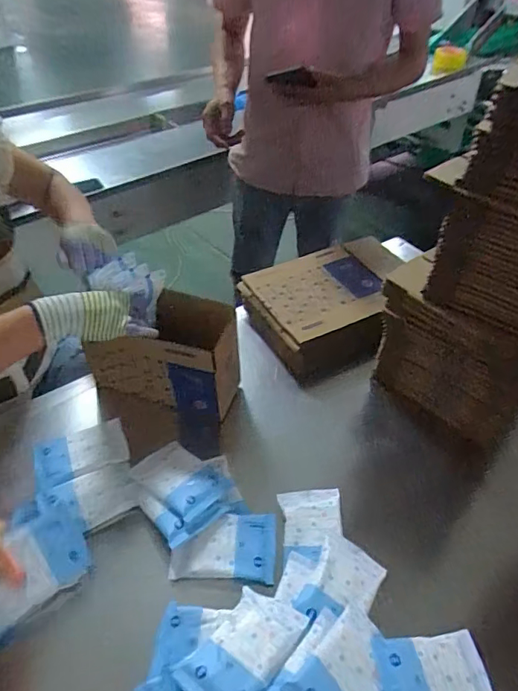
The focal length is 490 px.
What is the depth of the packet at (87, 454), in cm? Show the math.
Endpoints: (33, 471), (126, 438)
Actual size ≈ 14.9 cm
Size in pixels = √((126 − 33)² + (471 − 438)²) = 99 px
Depth = focal length × actual size / size in pixels = 490 × 14.9 / 99 = 73.7 cm
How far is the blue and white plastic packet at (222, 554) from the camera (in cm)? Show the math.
Endpoints: (171, 552), (276, 552)
Actual size ≈ 13.9 cm
Size in pixels = 276 − 171 = 105 px
Depth = focal length × actual size / size in pixels = 490 × 13.9 / 105 = 64.9 cm
